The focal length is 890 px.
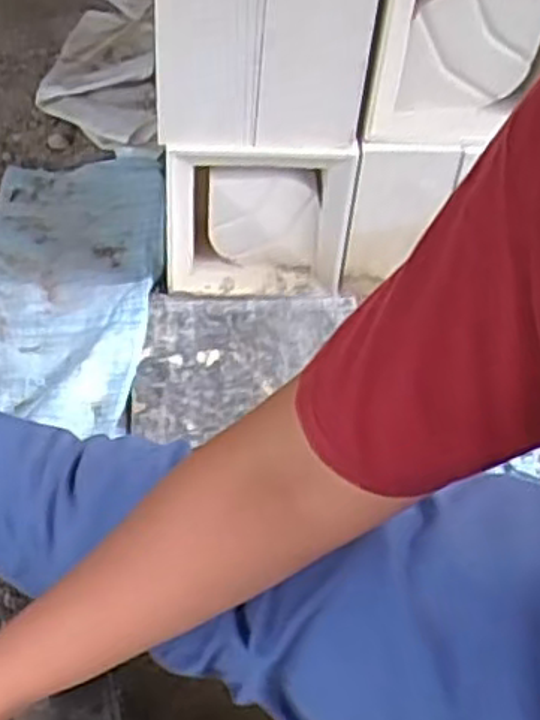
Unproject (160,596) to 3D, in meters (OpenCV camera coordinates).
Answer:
(-0.063, 0.136, 0.503)

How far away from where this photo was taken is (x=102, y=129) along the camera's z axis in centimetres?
136.3

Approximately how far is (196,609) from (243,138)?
593mm

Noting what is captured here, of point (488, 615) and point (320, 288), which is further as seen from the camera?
point (320, 288)

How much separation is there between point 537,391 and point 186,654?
0.353 metres

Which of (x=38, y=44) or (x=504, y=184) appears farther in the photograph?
(x=38, y=44)

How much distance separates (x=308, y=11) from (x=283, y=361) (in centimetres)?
36.9

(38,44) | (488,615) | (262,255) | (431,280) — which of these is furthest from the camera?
(38,44)

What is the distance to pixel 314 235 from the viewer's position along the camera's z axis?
107.2 cm

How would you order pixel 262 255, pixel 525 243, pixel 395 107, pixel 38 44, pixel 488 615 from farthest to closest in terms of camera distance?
pixel 38 44 → pixel 262 255 → pixel 395 107 → pixel 488 615 → pixel 525 243

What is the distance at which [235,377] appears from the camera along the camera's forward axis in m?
0.987

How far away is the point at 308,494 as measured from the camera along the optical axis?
476mm

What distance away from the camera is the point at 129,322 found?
1.009 meters

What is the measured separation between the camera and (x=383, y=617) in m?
0.547

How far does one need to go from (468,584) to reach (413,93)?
589 mm

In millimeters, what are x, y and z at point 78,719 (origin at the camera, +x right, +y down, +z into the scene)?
(-150, 280, 674)

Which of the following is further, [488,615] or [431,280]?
[488,615]

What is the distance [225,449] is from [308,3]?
0.561 m

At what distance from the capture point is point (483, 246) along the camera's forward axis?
34.2cm

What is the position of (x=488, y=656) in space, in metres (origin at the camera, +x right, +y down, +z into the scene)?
(0.121, 0.168, 0.520)

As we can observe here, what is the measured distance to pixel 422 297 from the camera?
1.217ft

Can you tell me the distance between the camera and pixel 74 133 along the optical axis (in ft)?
4.508

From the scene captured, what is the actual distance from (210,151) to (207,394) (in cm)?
26.3
